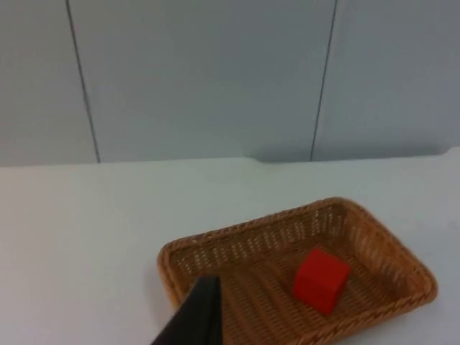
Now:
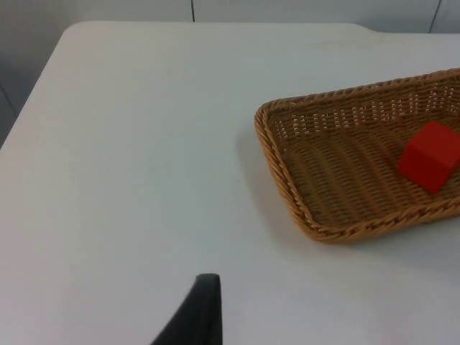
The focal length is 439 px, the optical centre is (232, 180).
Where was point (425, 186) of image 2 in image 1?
[318, 309]
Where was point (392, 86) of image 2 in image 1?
[278, 218]
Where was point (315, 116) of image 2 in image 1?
[214, 250]
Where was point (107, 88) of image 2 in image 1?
[8, 237]
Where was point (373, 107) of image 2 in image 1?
[265, 237]
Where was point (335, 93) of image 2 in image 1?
[230, 229]
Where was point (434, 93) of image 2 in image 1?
[316, 220]
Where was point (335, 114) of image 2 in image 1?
[233, 247]
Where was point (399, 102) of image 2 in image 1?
[287, 230]
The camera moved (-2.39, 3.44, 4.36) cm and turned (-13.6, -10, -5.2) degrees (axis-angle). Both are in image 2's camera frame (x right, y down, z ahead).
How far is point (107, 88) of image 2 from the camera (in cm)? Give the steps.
In image 1: (8, 237)
Lens distortion: small
Corrected for the turn = (8, 237) rotated by (13.6, 10, 5.2) degrees = (98, 116)
Disparity in y = 116 - 88 = 28 px
Pixels from centre = 116 - 180 = -64 px
Depth = (focal length * move down - pixels from centre * move ahead) / disparity = (439 * 3.44 - (-64) * 4.36) / 28 = (1510.16 - (-279.04)) / 28 = 1789.2 / 28 = 63.9 cm
